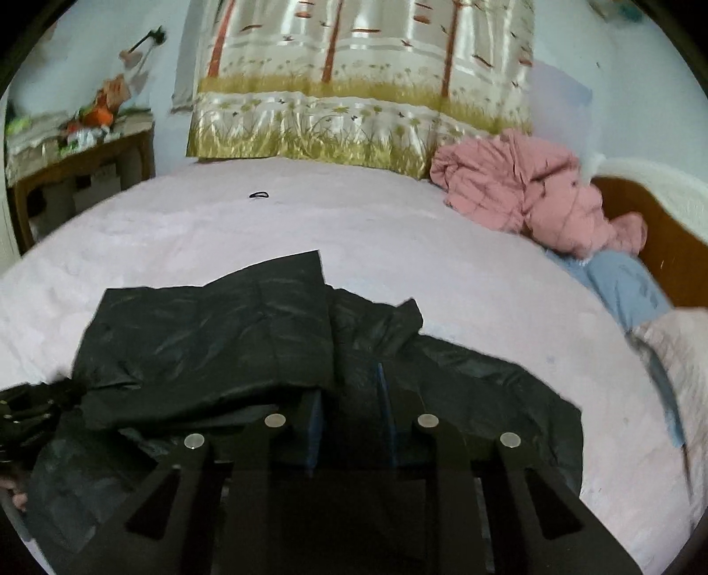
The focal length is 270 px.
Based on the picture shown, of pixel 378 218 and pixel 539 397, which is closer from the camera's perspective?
pixel 539 397

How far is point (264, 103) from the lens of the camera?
2.966 ft

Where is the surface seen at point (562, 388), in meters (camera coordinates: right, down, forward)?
(0.278, 0.120, 0.269)

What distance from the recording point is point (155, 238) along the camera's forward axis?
16.95 inches

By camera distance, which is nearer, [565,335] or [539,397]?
[539,397]

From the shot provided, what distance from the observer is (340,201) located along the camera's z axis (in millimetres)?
675

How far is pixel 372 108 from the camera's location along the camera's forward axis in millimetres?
914

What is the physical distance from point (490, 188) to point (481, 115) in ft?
1.385

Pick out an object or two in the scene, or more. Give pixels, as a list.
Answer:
- blue cloth (629, 283)
- wooden headboard (664, 248)
- jacket (221, 336)
- small black hair tie (259, 195)

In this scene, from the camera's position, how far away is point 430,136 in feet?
3.073

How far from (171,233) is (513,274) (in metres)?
0.715

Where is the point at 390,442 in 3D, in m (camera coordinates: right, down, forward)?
(0.011, 0.042, 0.071)

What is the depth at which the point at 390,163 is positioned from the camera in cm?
106.0

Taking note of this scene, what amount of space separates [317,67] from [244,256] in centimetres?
101.7

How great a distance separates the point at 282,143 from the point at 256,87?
11.91 inches

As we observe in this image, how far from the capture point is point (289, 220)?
55.7 cm

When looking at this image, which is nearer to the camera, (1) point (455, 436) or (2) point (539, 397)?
(1) point (455, 436)

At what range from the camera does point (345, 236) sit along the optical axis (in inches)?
20.58
